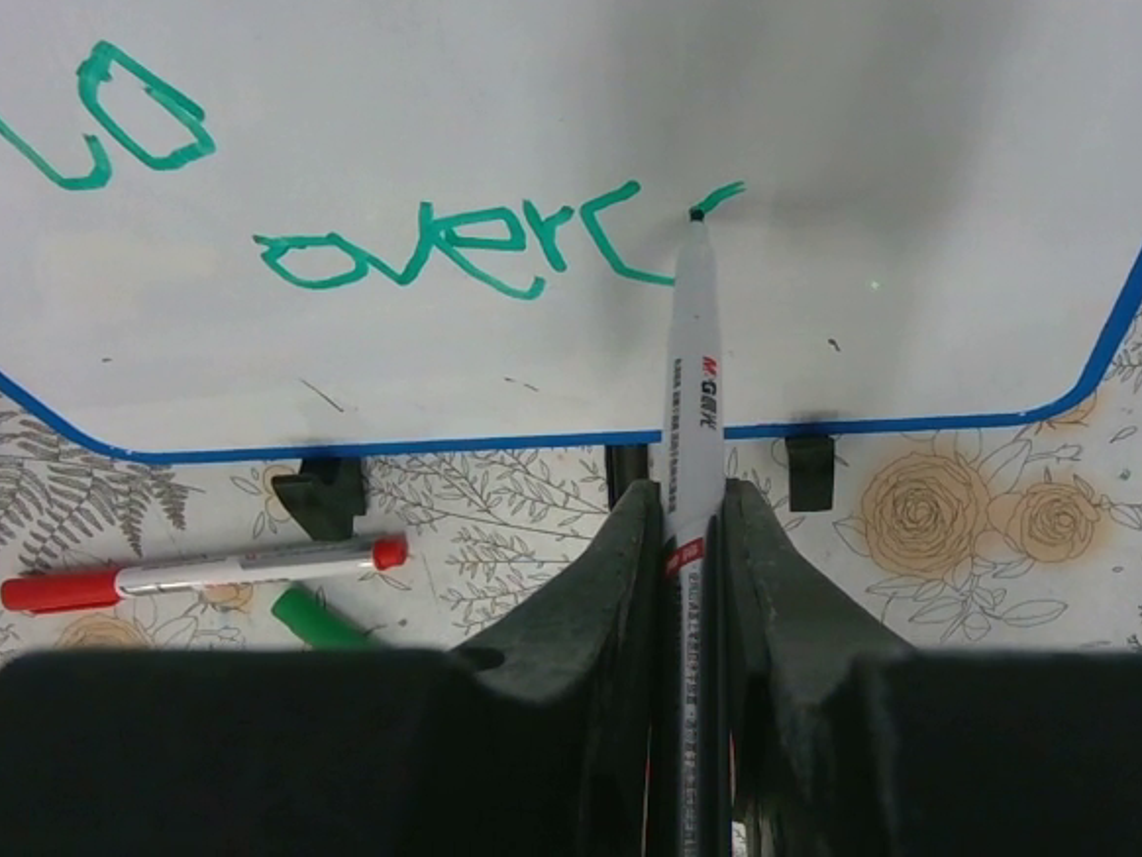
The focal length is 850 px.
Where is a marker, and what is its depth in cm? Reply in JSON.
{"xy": [73, 591], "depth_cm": 28.7}
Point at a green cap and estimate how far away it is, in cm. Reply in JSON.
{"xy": [311, 620], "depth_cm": 28.5}
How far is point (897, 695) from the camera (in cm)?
3.4
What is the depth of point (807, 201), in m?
0.174
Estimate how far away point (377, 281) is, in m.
0.197
